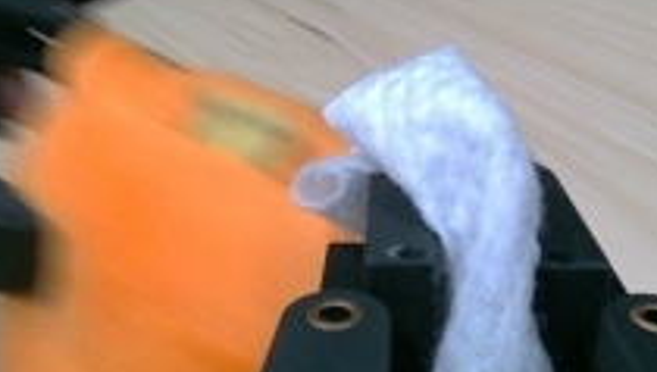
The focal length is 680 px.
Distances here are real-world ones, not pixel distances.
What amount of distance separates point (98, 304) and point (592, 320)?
0.256 ft

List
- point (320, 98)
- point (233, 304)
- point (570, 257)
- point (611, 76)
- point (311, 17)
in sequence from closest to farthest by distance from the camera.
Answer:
point (570, 257) → point (233, 304) → point (611, 76) → point (320, 98) → point (311, 17)

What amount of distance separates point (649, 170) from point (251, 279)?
0.201m

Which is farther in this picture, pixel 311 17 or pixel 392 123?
pixel 311 17

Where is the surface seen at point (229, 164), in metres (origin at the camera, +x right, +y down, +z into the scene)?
(-0.016, -0.004, 0.112)

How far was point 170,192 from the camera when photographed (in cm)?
11.4

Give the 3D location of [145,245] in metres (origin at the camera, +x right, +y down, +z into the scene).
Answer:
(-0.029, 0.009, 0.113)

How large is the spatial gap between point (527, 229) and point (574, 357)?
0.050 feet

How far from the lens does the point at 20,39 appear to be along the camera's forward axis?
7.12 inches

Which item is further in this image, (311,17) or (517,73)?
(311,17)

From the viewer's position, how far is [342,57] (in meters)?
0.374

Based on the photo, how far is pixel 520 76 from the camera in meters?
0.321

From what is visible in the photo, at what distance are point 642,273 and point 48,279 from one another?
184 millimetres

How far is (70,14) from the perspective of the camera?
0.179 meters

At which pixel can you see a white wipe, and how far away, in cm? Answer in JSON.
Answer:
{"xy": [461, 251], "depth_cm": 8.0}

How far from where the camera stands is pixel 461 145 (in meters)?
0.085

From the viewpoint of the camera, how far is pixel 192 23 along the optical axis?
0.452 m

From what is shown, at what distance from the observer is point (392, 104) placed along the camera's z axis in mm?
90
